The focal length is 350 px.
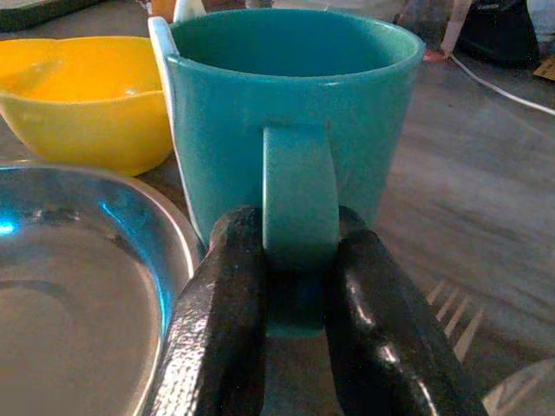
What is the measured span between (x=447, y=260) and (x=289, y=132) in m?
0.12

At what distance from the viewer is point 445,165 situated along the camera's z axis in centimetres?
22.5

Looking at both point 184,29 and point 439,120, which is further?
point 439,120

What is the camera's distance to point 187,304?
0.198 feet

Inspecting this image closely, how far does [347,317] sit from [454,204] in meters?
0.16

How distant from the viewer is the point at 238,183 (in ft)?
0.30

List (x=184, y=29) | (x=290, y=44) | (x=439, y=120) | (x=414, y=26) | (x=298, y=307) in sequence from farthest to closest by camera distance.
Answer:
(x=414, y=26) → (x=439, y=120) → (x=290, y=44) → (x=184, y=29) → (x=298, y=307)

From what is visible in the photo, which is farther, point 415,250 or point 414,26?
point 414,26

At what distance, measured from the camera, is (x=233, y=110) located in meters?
0.08

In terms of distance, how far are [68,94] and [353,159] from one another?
0.661 ft

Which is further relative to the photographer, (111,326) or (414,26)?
(414,26)

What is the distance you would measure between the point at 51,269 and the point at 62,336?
0.104 ft

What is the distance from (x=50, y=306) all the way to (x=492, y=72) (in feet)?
1.41

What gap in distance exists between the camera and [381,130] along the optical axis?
92 mm

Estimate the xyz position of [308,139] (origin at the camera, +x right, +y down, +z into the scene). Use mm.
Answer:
(7, -13, 75)

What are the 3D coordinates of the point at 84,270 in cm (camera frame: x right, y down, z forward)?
(-7.6, 2.8, 14.0)

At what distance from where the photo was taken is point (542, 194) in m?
0.21

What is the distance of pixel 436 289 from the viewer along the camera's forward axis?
0.482ft

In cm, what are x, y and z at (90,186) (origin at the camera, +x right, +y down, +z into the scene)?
(-7.9, -0.6, 15.0)

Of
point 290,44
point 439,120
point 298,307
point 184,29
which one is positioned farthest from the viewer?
point 439,120

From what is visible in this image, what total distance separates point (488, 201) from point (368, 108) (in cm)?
15.4

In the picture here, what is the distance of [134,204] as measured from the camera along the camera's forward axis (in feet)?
0.48

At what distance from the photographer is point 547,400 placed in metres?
0.11
